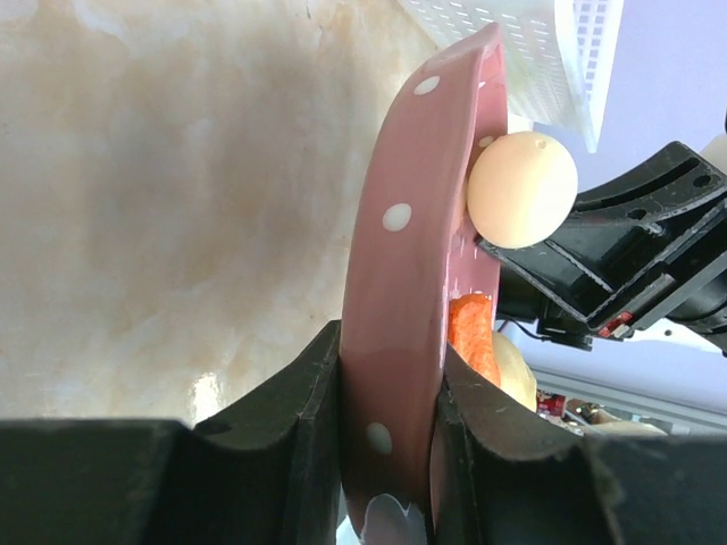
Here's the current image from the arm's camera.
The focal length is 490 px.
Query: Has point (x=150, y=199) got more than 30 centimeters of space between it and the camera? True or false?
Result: False.
